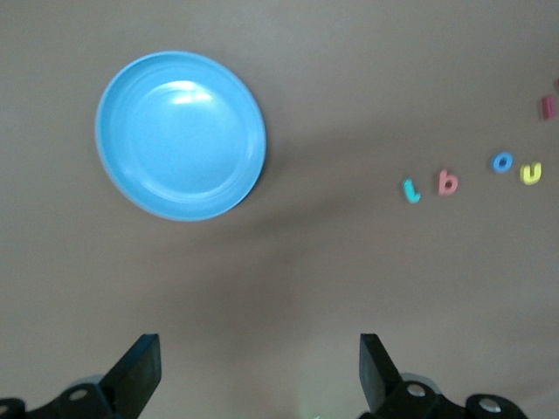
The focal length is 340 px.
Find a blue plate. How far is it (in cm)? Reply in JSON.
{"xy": [179, 124], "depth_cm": 40.8}
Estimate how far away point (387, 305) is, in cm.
51.1
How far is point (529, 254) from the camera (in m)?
0.491
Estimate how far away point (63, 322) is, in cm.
50.1
